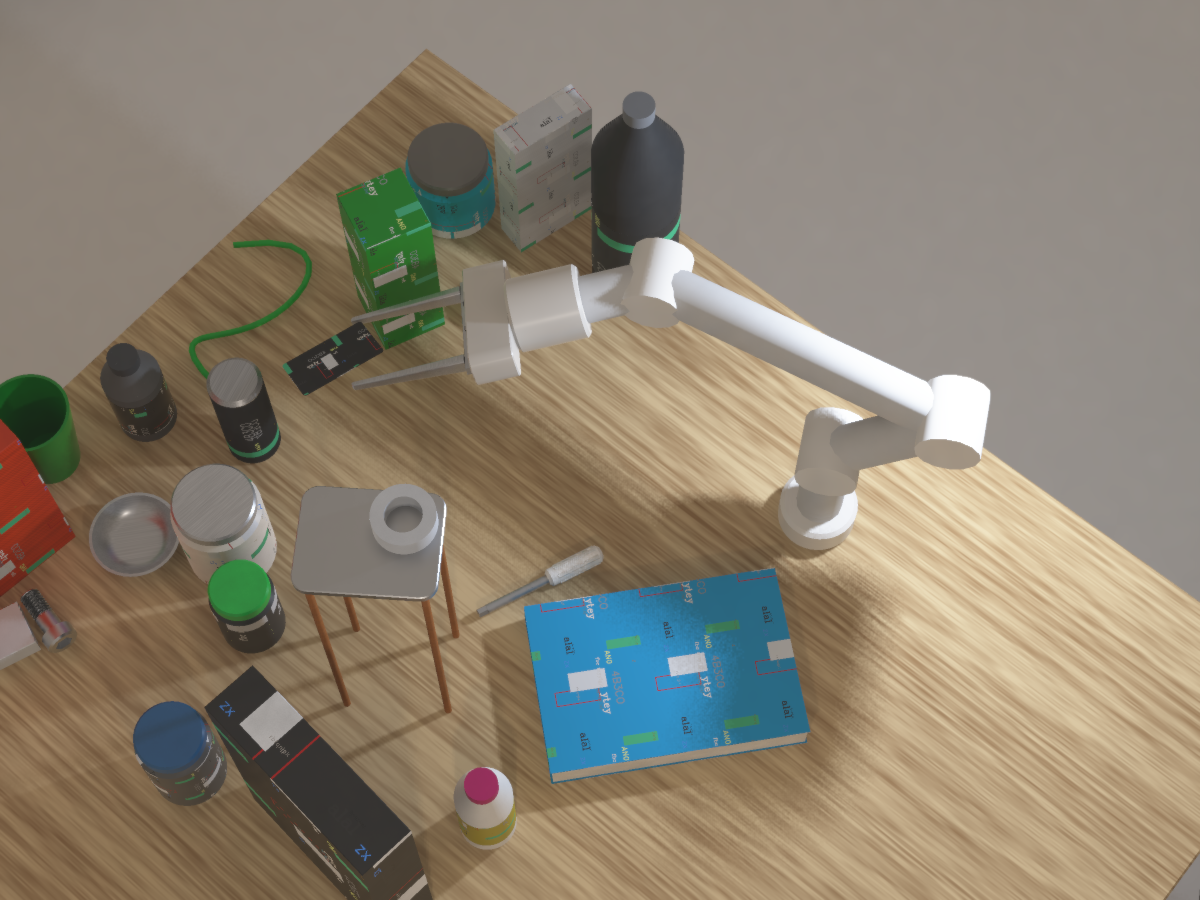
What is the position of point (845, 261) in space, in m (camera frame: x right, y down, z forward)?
(0.369, -0.283, 3.133)

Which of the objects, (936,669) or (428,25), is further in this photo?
(428,25)

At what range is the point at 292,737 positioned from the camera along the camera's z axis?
1676mm

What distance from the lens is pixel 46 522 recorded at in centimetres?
198.5

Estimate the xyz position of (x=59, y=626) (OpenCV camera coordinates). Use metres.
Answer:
(-0.512, 0.167, 1.976)

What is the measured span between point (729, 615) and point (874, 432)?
0.243m

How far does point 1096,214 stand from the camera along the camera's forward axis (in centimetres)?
316.8

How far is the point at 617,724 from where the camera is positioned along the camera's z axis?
1.930 metres

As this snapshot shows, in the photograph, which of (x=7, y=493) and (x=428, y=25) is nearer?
(x=7, y=493)

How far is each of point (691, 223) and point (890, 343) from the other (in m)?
0.355

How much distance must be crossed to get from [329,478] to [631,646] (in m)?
0.355

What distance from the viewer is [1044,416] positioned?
302.2 cm

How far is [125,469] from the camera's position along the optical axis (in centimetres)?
207.8

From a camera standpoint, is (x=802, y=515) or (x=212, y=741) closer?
(x=212, y=741)

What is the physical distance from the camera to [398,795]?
193.6cm

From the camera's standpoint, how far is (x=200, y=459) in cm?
208.3

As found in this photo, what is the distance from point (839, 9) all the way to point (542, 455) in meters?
1.500
